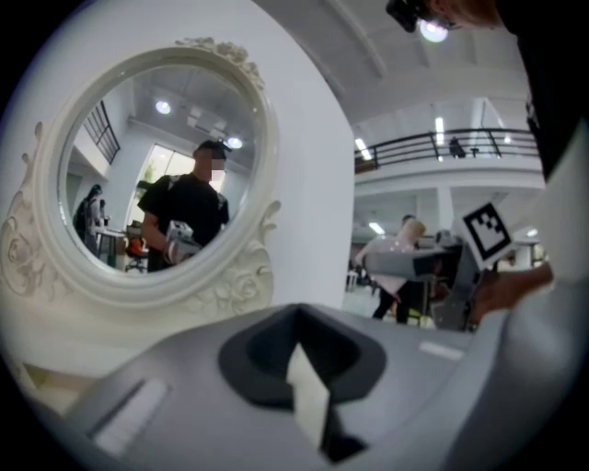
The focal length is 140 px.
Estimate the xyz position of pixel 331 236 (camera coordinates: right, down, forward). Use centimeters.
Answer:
(16.6, 0.5, 62.1)

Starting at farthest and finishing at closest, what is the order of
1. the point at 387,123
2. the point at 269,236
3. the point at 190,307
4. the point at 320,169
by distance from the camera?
the point at 387,123
the point at 320,169
the point at 269,236
the point at 190,307

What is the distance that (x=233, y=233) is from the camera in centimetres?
27.0

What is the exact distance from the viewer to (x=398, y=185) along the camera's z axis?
212.3cm

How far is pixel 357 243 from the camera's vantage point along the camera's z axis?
5072 millimetres

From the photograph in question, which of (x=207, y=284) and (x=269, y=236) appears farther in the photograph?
(x=269, y=236)

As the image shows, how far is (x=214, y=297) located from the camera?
0.252 meters

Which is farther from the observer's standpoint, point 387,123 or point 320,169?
point 387,123

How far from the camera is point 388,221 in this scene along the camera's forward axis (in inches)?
155.57

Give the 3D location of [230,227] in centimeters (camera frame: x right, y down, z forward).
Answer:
(-13.5, -1.7, 27.2)

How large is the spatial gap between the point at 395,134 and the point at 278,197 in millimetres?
5441

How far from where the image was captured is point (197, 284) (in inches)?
8.69

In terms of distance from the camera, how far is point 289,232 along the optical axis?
42.9 cm

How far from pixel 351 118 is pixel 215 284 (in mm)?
5201

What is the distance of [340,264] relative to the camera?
69.3 centimetres

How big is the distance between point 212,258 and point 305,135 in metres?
0.538

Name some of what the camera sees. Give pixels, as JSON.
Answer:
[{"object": "oval mirror", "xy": [157, 176]}]

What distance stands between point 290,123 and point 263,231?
408 millimetres
